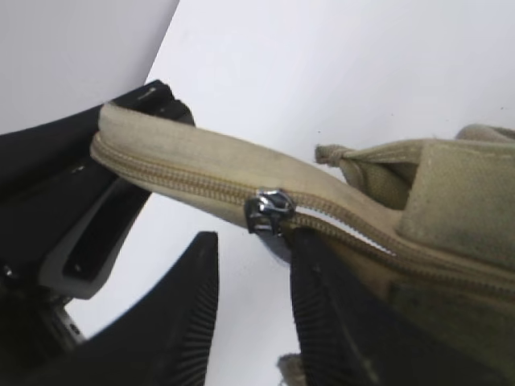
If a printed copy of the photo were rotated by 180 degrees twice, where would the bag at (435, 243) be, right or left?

right

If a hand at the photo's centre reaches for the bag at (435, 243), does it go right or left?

right

